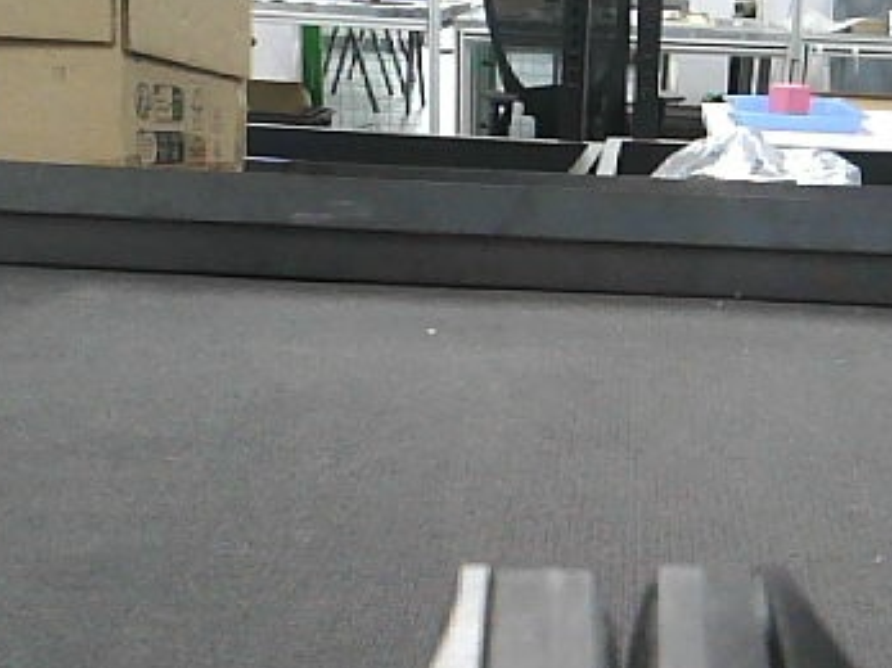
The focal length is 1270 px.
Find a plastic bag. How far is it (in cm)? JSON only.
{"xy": [731, 158], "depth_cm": 158.7}
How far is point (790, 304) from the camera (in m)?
0.903
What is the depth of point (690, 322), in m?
0.851
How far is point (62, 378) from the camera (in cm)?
69.6
